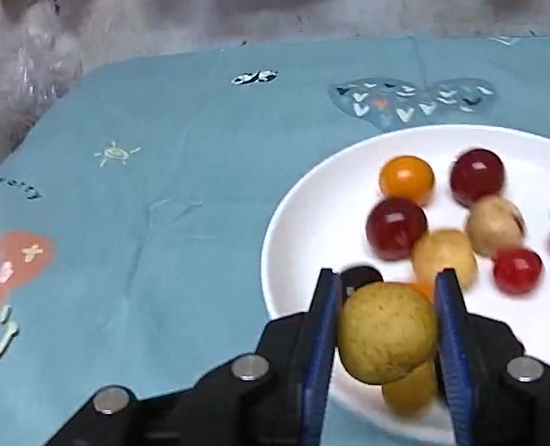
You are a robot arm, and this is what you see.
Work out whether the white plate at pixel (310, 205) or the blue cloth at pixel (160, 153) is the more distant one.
blue cloth
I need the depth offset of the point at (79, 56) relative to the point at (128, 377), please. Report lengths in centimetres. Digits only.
85.4
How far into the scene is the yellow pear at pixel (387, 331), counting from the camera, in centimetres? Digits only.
10.4
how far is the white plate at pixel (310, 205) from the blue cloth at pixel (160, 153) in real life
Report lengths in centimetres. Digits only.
18.2
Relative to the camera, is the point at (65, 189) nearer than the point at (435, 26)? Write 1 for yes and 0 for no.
1
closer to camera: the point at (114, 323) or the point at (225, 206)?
point at (114, 323)
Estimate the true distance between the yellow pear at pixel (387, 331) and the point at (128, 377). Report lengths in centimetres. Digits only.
20.3
